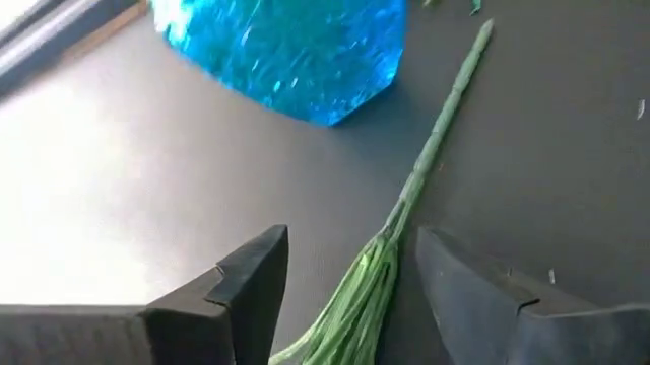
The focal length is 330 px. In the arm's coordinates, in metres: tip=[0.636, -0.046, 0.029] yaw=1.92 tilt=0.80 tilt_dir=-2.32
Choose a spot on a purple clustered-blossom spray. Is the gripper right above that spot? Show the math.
Purple clustered-blossom spray: pixel (401, 219)
Where the gripper would land: (384, 254)
Offset right in the image ≈ 0.007 m
Offset up in the image ≈ 0.016 m
Image right, in the arm's axes = (cos(yaw), sin(yaw)) = (cos(1.92), sin(1.92)) = (-0.342, 0.940)
Image up, in the arm's axes = (-sin(yaw), cos(yaw)) = (-0.940, -0.342)
Move = offset right × image right + offset up × image up = 0.007 × (-0.342, 0.940) + 0.016 × (-0.940, -0.342) = (-0.017, 0.001) m
Target = tip + move = (0.636, -0.046) + (-0.017, 0.001) = (0.619, -0.045) m
Length of the move = √((-0.017)² + 0.001²) = 0.017 m
Lined up (within 0.02 m)? 0.017 < 0.02, so yes
